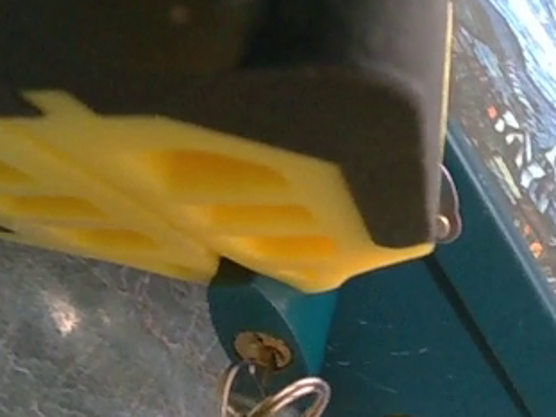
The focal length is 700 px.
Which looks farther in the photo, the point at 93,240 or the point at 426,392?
the point at 426,392

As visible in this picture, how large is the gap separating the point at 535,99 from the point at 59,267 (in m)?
0.098

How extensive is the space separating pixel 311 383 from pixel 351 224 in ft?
0.115

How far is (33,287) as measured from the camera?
0.135 metres

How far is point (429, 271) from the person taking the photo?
0.123 meters

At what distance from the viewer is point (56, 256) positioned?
140 mm

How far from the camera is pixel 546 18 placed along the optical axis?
14.7cm

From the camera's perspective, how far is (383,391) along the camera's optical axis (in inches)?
5.80

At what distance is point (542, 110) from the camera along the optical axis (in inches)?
5.20

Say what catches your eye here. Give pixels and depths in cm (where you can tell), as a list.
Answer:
- thin wire split ring [281, 410]
- small teal-blue padlock [242, 299]: 8.0 cm

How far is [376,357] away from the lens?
143mm

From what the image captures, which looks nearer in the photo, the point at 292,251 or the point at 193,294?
the point at 292,251

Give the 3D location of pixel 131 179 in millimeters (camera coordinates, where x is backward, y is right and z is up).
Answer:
(-51, -11, 2)

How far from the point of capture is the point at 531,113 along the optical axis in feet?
0.423

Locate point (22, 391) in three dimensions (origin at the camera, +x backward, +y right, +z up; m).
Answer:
(-0.129, -0.046, -0.033)

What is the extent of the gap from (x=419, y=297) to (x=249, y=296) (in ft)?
0.185

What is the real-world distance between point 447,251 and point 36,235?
0.070 meters
